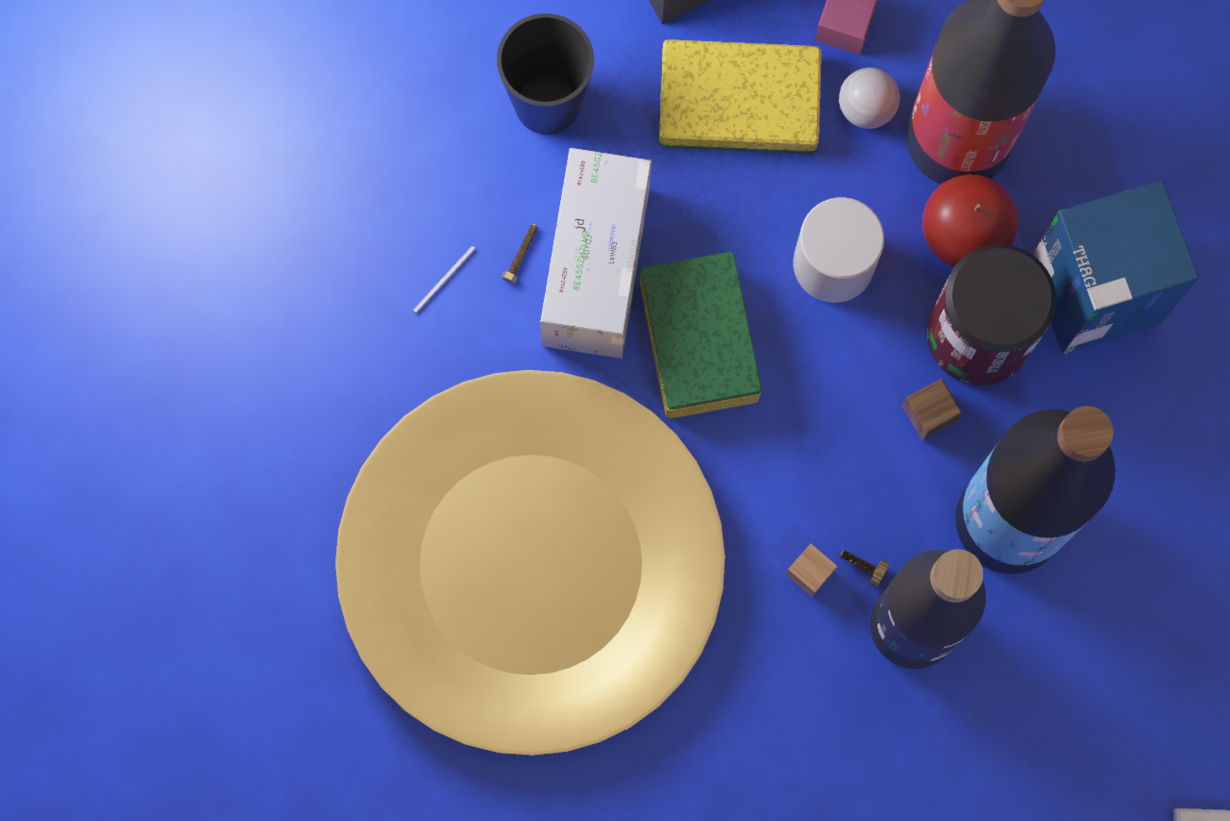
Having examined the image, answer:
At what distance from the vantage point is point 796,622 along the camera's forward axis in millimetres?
1885

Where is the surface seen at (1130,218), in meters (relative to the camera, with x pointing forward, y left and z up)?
(1.816, -0.341, 0.127)

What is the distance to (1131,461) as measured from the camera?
6.271 feet

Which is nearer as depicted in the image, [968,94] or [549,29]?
[968,94]

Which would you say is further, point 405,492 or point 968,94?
point 405,492

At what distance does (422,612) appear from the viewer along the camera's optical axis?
1878mm

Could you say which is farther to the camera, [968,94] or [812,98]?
[812,98]

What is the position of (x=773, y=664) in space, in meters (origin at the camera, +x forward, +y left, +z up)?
(1.879, -0.108, -0.174)

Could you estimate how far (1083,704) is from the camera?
1.88 m

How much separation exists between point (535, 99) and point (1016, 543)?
0.48 metres

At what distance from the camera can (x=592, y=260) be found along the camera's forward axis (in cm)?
186.5

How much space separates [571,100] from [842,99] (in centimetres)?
20.1

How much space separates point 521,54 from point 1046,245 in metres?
0.39

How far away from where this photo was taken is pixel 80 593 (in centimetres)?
188.4

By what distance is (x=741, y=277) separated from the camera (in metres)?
1.94

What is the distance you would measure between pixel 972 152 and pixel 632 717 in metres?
0.45

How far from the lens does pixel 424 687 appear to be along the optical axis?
1857mm
